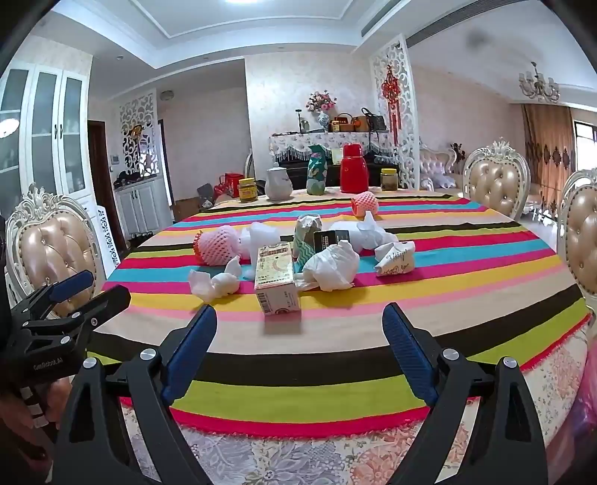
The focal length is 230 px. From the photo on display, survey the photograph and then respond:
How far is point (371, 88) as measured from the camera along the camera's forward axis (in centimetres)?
265.8

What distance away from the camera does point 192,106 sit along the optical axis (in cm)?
320.1

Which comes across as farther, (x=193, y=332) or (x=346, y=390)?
(x=346, y=390)

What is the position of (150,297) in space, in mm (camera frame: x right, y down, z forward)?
(-278, 94, 351)

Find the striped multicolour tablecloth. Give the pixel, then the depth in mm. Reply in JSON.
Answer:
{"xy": [335, 335], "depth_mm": 257}

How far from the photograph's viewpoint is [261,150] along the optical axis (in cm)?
281.6

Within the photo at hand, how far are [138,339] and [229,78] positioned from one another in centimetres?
401.0

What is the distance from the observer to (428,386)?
0.065m

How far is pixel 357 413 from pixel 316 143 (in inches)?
110.99

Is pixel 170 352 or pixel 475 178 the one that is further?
pixel 475 178

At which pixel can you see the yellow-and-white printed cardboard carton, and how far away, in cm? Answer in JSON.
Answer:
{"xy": [278, 285], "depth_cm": 27.9}

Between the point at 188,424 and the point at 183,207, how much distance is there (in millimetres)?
4437

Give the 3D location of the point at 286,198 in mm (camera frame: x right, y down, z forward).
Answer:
(-67, -219, 1037)

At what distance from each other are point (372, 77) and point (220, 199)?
2892mm

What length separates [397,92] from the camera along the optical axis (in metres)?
2.184

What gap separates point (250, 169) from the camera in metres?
3.019

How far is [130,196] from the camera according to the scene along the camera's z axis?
279.8 centimetres

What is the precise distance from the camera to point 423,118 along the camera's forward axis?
289.7 centimetres
